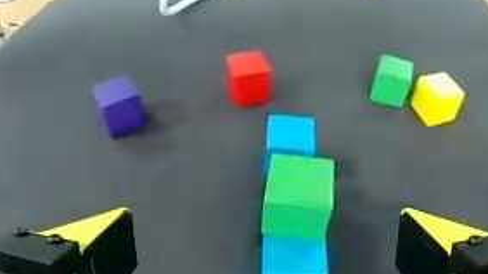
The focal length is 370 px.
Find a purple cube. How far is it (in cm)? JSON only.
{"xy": [116, 97], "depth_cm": 24.4}
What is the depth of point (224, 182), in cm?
23.0
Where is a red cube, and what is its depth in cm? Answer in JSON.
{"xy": [246, 68], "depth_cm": 28.4}
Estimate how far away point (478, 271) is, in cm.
5.9
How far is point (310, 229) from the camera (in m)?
0.162
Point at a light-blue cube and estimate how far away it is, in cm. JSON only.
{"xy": [289, 134], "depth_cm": 22.7}
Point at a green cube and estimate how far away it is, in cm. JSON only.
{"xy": [296, 210], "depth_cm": 15.3}
